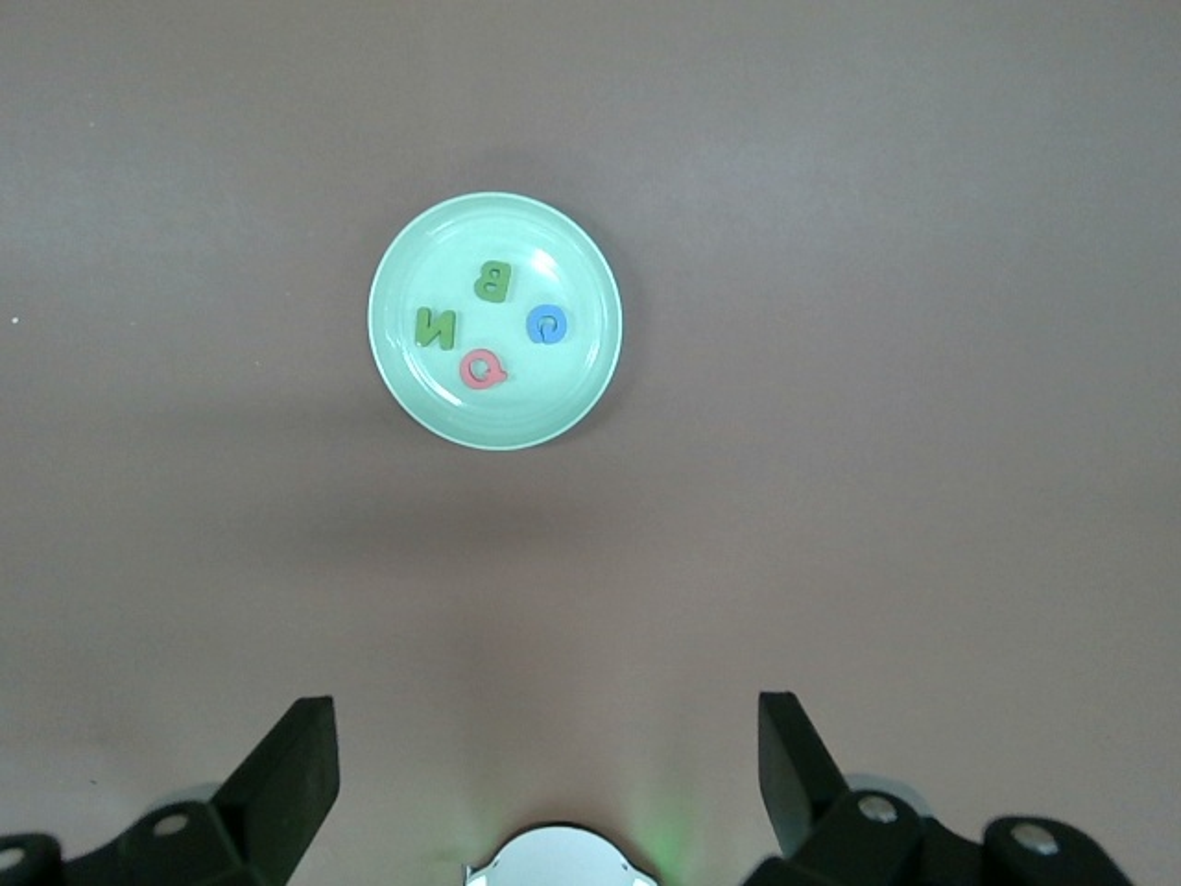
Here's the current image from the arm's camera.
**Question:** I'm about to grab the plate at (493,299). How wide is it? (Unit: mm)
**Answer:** Roughly 196 mm.

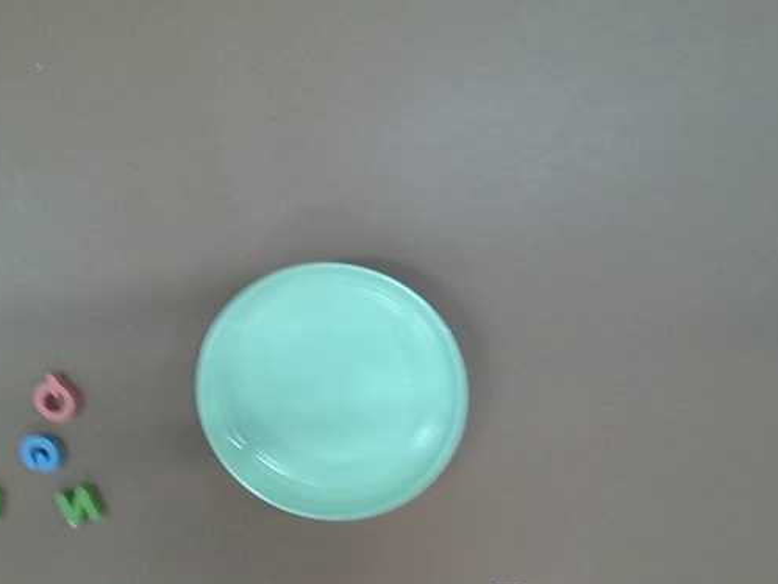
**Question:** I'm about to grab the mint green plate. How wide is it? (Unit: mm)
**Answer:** Roughly 198 mm.

